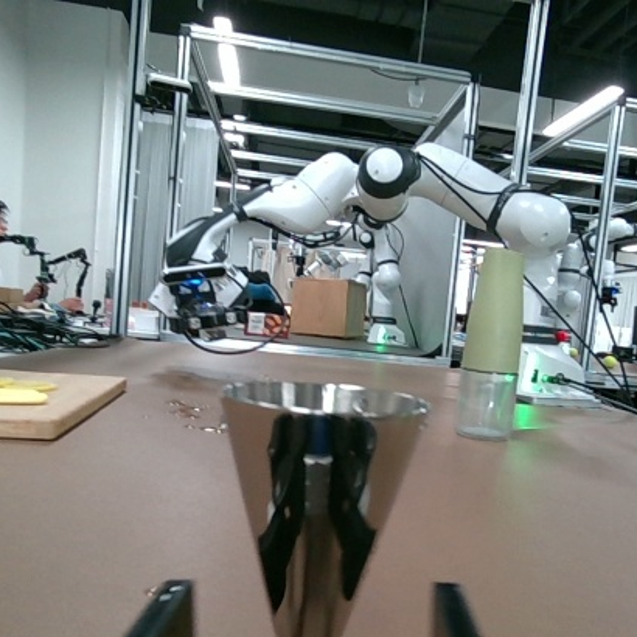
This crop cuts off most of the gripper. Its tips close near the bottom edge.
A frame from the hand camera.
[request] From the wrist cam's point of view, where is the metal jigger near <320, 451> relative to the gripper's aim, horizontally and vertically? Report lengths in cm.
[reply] 0.5 centimetres to the right, 5.3 centimetres up
